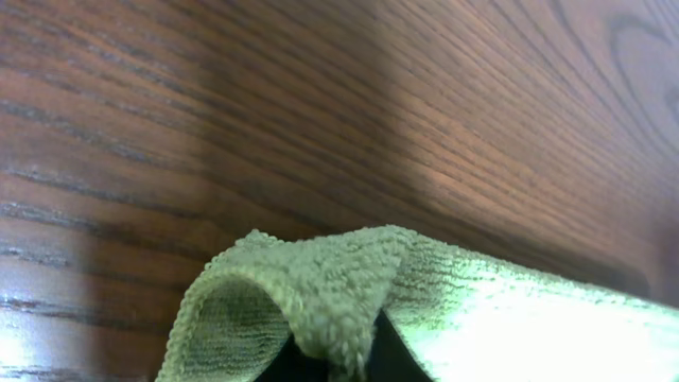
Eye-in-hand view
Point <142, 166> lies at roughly 3.6 inches from the camera.
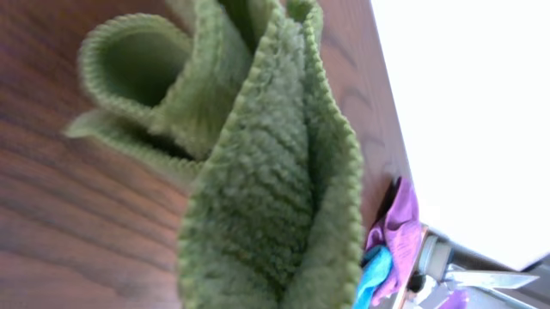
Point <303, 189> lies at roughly 3.2 inches from the camera.
